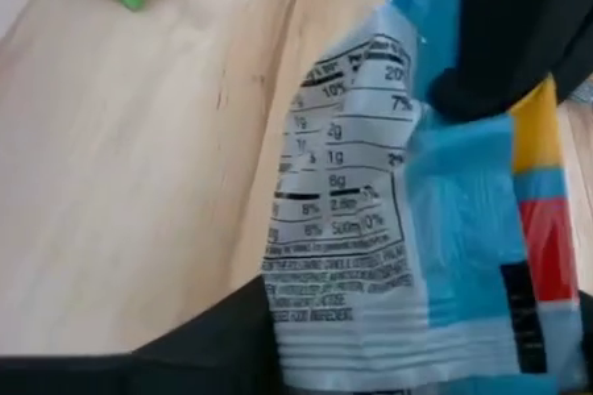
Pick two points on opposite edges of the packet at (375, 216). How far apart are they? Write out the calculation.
Physical size ≈ 4.8 cm
Opposite edges: (270, 228), (564, 196)
Size in the image = √((564 - 270)² + (228 - 196)²) = 296 px
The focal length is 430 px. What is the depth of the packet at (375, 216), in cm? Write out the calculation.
Distance from the camera = focal length × physical size / size in the image = 430 × 4.8 / 296 = 7.0 cm
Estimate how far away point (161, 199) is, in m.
0.217
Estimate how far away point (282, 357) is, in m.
0.069
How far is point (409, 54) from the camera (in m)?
0.070
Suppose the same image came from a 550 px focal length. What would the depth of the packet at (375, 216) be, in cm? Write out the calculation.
Distance from the camera = focal length × physical size / size in the image = 550 × 4.8 / 296 = 8.9 cm
